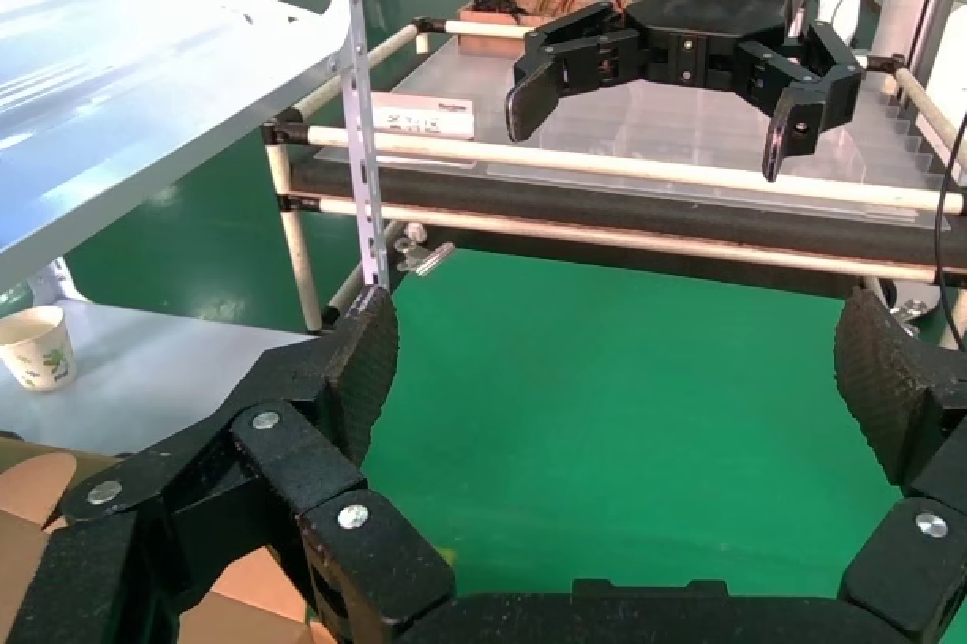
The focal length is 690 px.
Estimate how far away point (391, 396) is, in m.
0.661
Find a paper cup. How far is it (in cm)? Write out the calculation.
Pixel: (26, 336)
Edges: (20, 312), (40, 390)
Size in the image = sqrt((40 - 20)^2 + (390 - 312)^2) = 81 px
True size ≈ 9.4 cm
Depth = focal length * true size / size in the image = 690 * 9.4 / 81 = 80.1 cm
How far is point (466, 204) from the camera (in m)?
1.038
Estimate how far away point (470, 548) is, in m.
0.530
